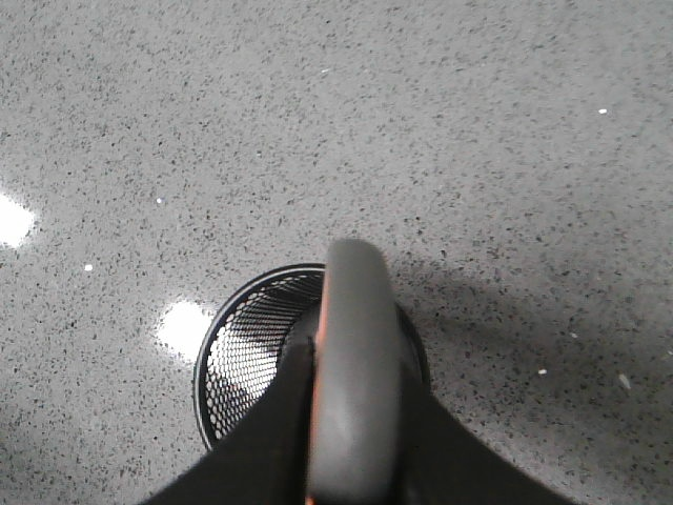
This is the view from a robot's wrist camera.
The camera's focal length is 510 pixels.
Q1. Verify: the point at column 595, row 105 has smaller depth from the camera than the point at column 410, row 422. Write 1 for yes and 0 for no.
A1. 0

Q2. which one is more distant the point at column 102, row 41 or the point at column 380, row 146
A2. point at column 102, row 41

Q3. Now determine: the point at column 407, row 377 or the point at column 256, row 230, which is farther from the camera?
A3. point at column 256, row 230

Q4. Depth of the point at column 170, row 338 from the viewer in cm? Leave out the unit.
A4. 30

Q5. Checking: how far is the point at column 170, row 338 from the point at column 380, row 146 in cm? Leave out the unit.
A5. 17

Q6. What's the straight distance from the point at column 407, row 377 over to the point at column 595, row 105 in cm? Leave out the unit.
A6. 25

